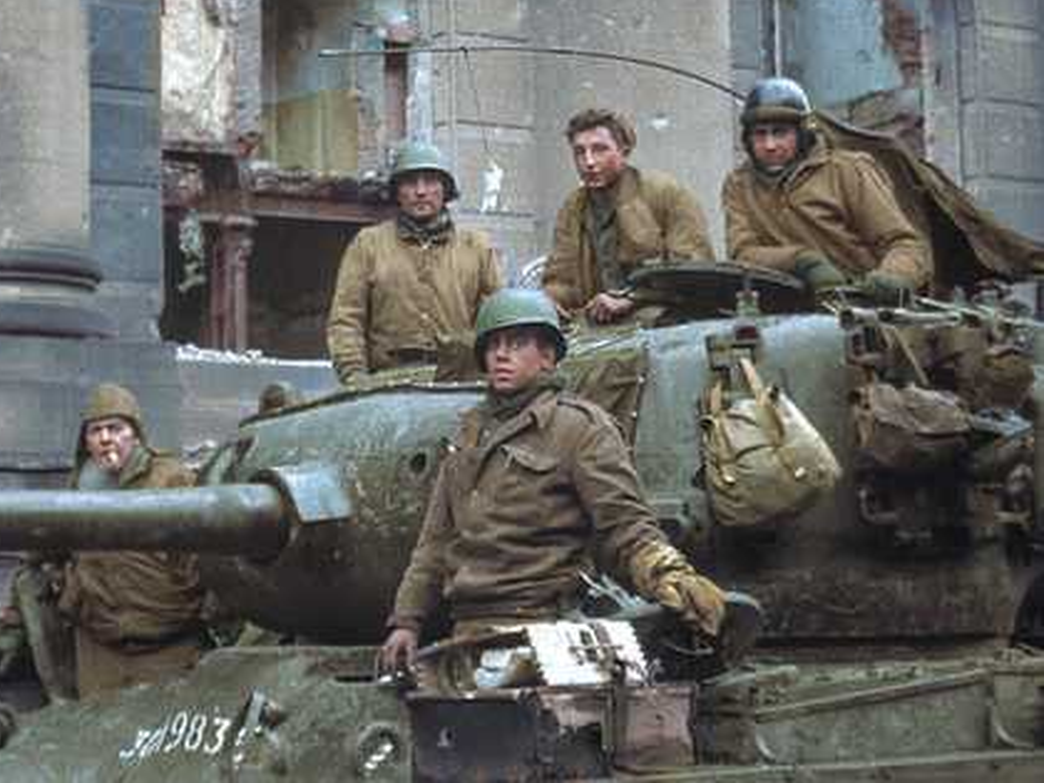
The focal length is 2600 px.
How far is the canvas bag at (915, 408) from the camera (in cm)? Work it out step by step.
Opposite edges: (893, 327), (893, 473)
Real span ≈ 35.6 cm
Apparent span = 473 - 327 = 146 px
Depth = focal length · real span / apparent span = 2600 · 35.6 / 146 = 634.0 cm
